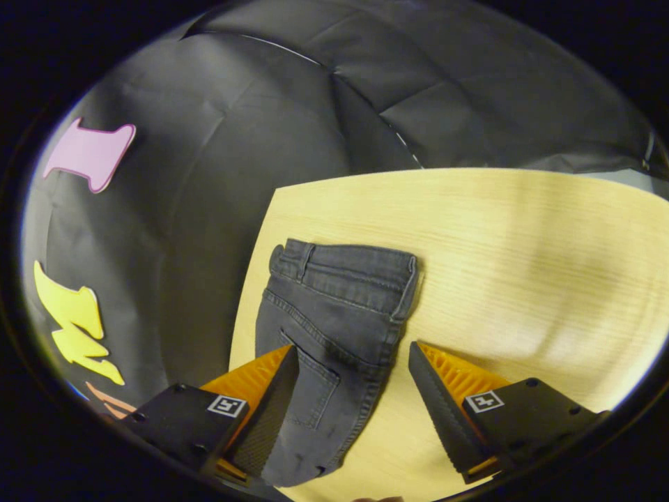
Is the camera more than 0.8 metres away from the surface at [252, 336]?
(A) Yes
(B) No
B
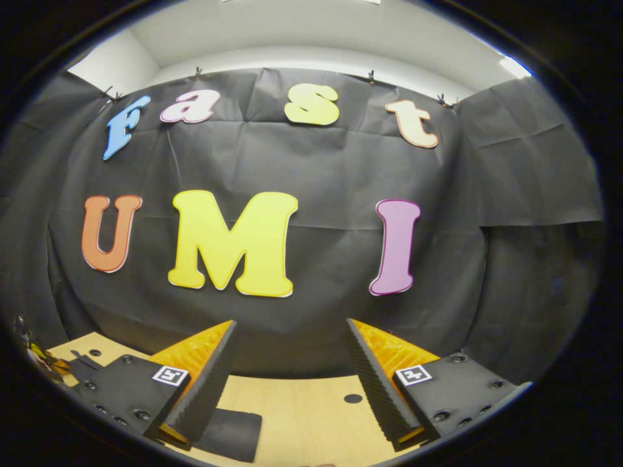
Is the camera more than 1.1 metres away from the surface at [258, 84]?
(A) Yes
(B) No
B
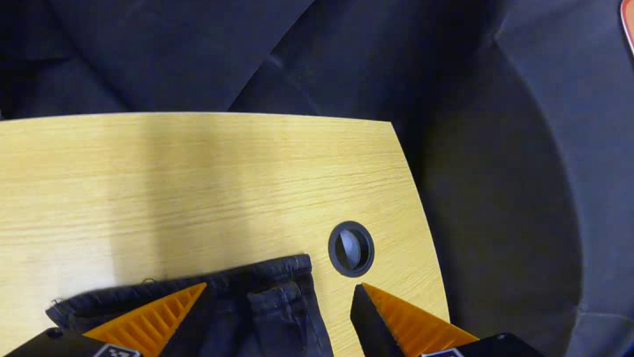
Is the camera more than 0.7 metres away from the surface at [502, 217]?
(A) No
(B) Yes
A
